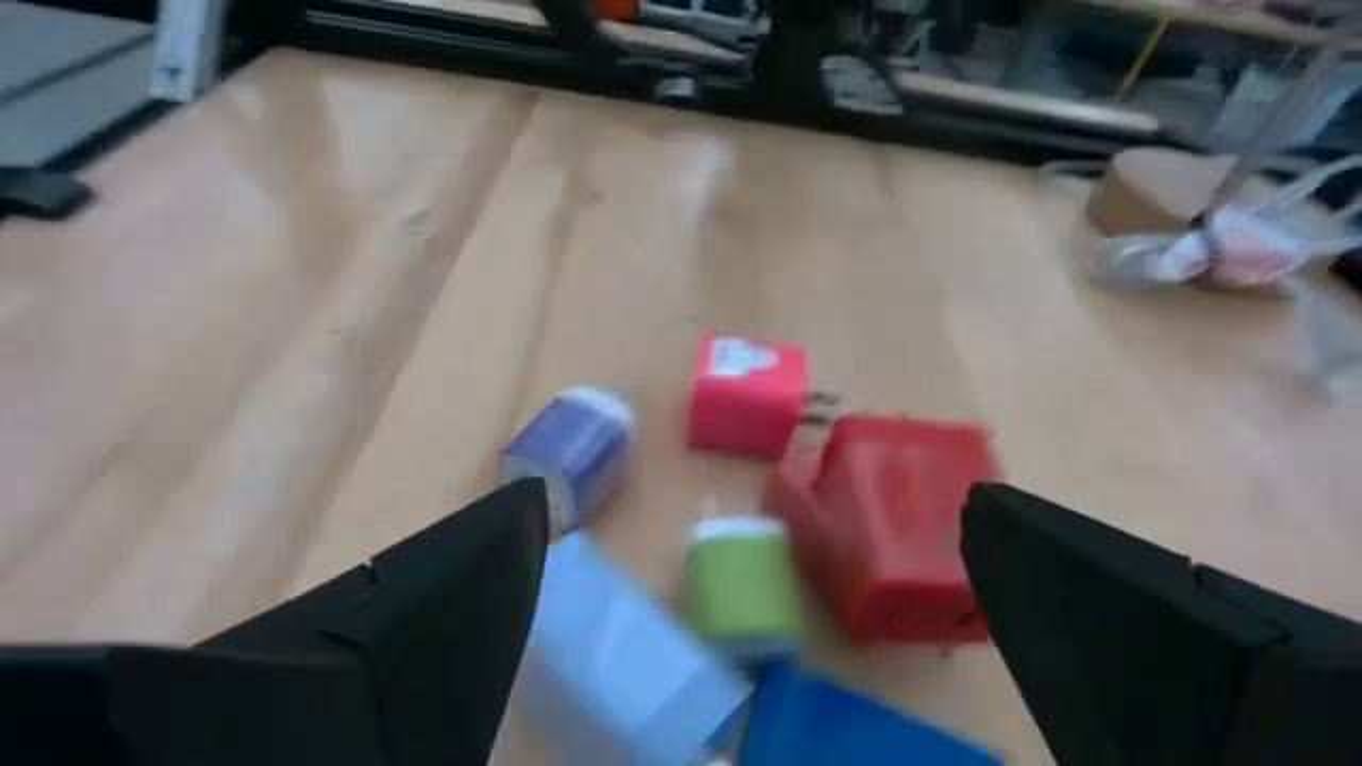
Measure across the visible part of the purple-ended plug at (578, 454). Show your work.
Physical size ≈ 3.4 cm
Opposite edges: (537, 416), (615, 488)
Size in the image = √((615 - 537)² + (488 - 416)²) = 106 px
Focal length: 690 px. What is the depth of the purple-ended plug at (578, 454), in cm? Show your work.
Depth = focal length · physical size / size in the image = 690 · 3.4 / 106 = 22.1 cm
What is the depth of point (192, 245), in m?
0.29
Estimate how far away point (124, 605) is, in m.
0.18
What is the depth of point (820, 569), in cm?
20.7
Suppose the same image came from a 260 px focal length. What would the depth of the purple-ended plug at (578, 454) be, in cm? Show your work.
Depth = focal length · physical size / size in the image = 260 · 3.4 / 106 = 8.3 cm
